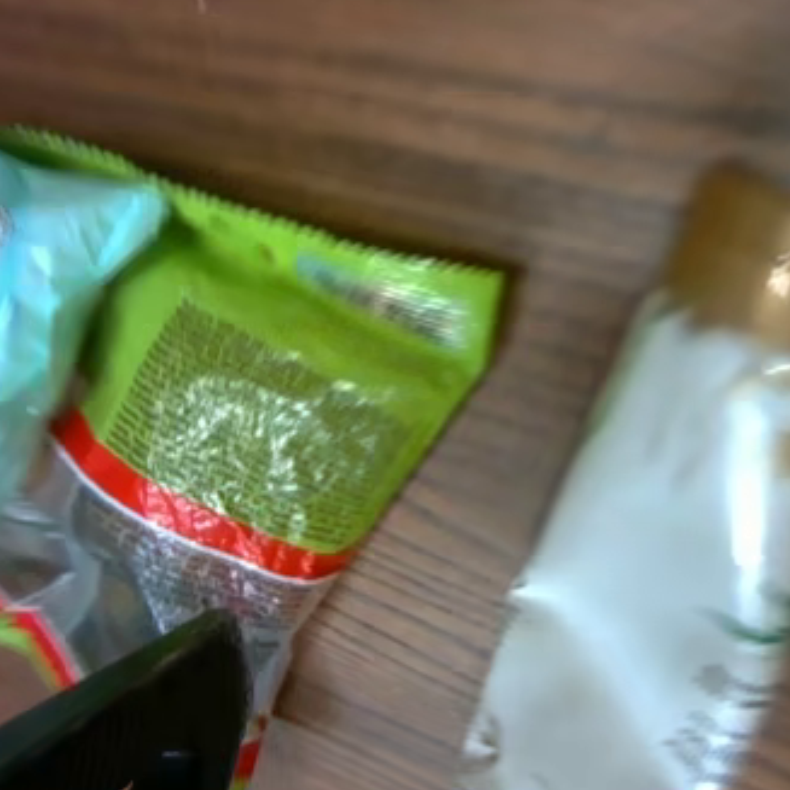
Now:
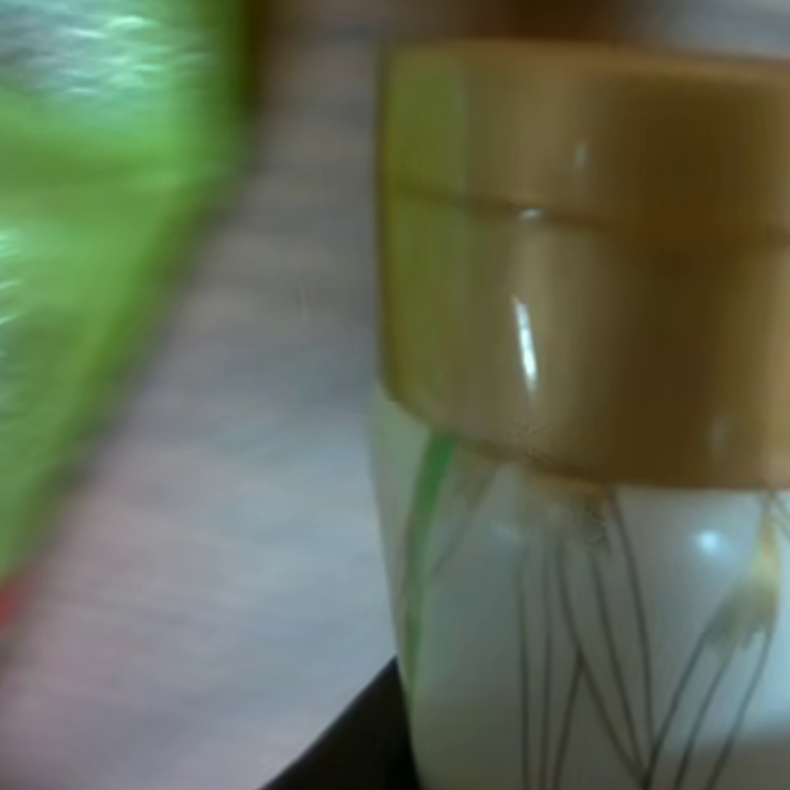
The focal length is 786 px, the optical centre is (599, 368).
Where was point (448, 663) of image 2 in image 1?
moved
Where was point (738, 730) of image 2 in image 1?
moved
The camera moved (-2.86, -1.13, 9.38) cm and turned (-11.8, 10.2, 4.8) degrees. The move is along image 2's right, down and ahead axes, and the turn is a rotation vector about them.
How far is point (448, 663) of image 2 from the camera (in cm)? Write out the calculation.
Match in image 1: it moved, so can't triangulate
Estimated depth ~ 6.9 cm
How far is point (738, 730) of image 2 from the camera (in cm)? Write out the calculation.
Match in image 1: it moved, so can't triangulate
Estimated depth ~ 6.5 cm
